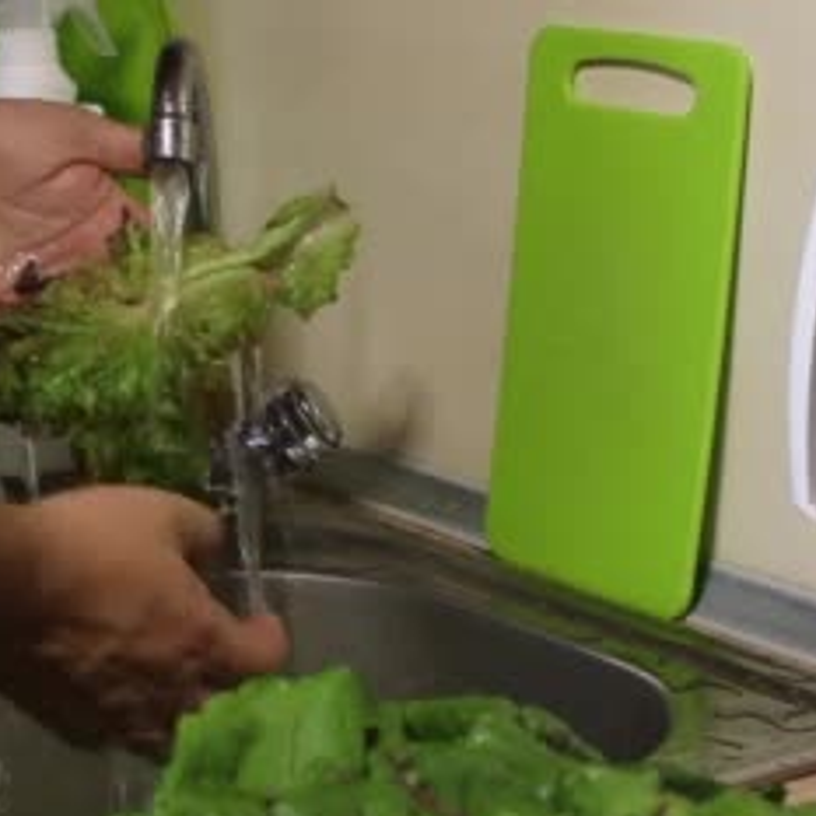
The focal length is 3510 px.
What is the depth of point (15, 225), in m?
1.537
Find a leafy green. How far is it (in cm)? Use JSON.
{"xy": [148, 341], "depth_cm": 145.4}
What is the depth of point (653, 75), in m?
1.494
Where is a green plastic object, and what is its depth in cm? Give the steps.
Position in the image: (621, 320)
Edge pixels: (600, 593), (635, 33)
Span in the image = √((635 − 600)² + (593 − 33)²) = 561 px
Real span ≈ 24.0 cm
Depth = focal length × real span / span in the image = 3510 × 24.0 / 561 = 150.2 cm
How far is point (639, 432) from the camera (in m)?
1.500
